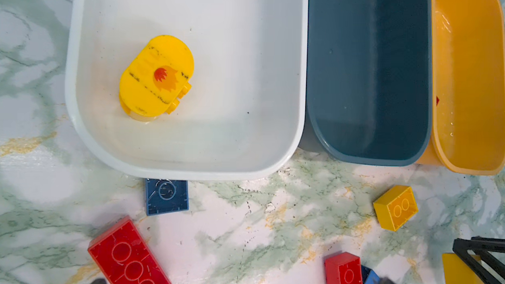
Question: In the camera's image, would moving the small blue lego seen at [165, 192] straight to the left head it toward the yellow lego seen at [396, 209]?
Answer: no

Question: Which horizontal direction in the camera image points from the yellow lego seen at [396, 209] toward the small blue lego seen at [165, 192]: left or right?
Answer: left

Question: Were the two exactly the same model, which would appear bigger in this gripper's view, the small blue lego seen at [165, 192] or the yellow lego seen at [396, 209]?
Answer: the small blue lego

